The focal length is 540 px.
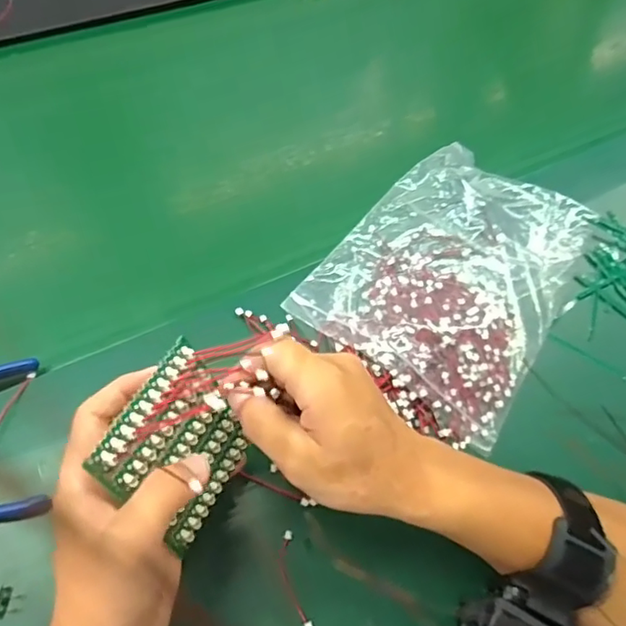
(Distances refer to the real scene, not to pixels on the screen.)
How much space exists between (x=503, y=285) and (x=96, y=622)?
35.2 cm

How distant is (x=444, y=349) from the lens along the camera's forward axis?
389 millimetres

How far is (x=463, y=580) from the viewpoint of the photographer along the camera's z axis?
0.315 metres

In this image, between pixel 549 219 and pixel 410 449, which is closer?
pixel 410 449

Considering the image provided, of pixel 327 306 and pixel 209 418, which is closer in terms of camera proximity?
pixel 209 418

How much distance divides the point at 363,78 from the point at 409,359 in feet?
1.463

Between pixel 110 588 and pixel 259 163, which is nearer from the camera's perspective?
pixel 110 588

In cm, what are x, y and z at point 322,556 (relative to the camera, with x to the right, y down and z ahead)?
(0.6, 15.1, 33.7)

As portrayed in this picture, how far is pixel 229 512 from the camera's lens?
336mm

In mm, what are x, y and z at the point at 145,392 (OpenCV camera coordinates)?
(-84, 40, 273)

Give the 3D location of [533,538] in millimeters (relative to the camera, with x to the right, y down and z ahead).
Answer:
(111, 114, 274)

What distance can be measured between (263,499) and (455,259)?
23.9 centimetres

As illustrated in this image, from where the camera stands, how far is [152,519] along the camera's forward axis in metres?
0.242

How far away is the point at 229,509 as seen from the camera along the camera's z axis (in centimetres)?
33.7

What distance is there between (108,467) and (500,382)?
267 millimetres

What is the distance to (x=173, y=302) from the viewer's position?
0.965 m

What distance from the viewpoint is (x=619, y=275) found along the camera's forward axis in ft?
1.475

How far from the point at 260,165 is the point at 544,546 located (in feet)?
2.225

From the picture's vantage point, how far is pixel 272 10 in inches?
25.65

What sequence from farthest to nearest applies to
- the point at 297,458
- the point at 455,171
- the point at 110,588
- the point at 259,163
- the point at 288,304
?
the point at 259,163 > the point at 455,171 > the point at 288,304 > the point at 297,458 > the point at 110,588

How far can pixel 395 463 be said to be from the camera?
276 mm

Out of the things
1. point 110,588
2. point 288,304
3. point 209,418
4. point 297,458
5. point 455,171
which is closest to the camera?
point 110,588

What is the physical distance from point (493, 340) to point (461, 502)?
15.4 cm
